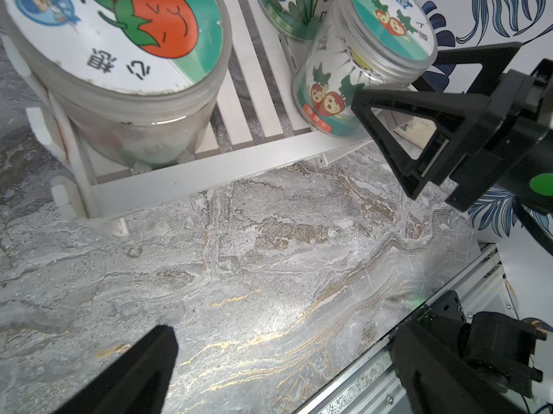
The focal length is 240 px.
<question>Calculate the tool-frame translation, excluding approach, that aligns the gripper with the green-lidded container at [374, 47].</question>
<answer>right 59 mm, up 102 mm</answer>
